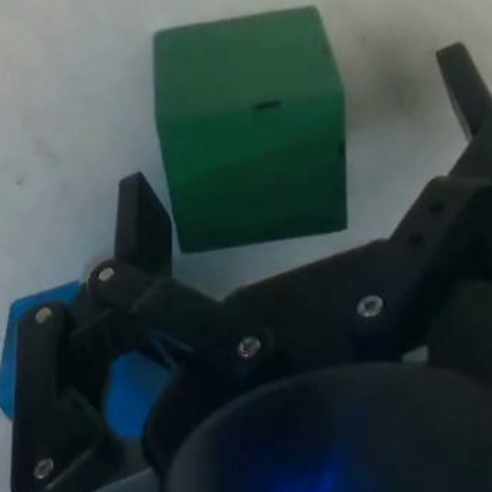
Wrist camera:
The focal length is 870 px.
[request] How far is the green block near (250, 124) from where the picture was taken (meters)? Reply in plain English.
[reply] The green block near (250, 124) has a depth from the camera of 0.229 m.
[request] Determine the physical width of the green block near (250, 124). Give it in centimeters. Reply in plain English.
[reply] Side to side, the width of the green block near (250, 124) is about 4.9 cm.
